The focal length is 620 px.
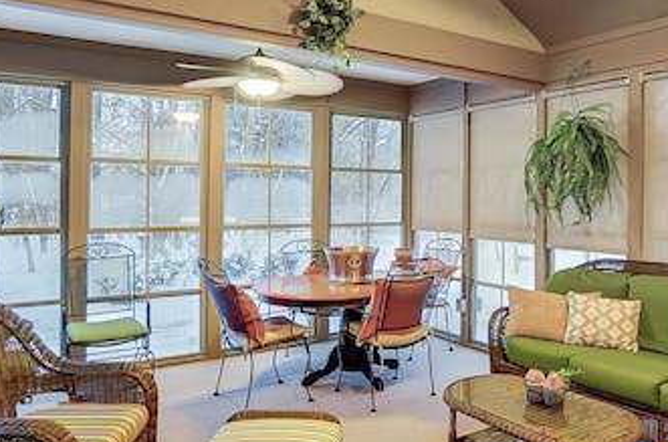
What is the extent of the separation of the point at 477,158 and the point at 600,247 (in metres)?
1.67

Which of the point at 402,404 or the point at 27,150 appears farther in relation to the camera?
the point at 27,150

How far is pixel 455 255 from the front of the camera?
19.6 ft

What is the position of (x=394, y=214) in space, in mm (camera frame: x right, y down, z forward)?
(687, -72, 6789)

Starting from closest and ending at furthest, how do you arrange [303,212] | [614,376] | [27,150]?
[614,376] → [27,150] → [303,212]

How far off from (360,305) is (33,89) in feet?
10.2

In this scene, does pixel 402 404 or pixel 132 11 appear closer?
pixel 132 11

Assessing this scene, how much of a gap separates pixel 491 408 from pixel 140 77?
13.2 feet

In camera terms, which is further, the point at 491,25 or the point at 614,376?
the point at 491,25

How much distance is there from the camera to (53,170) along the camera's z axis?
5364 mm

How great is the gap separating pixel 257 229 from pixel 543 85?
9.54ft

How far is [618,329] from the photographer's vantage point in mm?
3623

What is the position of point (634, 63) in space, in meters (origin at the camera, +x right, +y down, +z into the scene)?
(2.12, -1.11, 4.07)

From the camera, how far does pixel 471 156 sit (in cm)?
584

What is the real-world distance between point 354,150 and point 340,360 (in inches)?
95.6

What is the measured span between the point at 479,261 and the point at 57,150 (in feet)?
12.1

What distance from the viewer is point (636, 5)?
3870mm

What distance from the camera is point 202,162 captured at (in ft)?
18.8

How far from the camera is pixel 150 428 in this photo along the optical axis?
291cm

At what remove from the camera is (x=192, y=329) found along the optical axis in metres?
5.81

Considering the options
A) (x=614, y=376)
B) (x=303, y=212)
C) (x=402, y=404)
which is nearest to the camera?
(x=614, y=376)

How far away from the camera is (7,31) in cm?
503

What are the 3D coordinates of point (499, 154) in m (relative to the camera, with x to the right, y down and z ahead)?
(1.52, -0.61, 5.50)
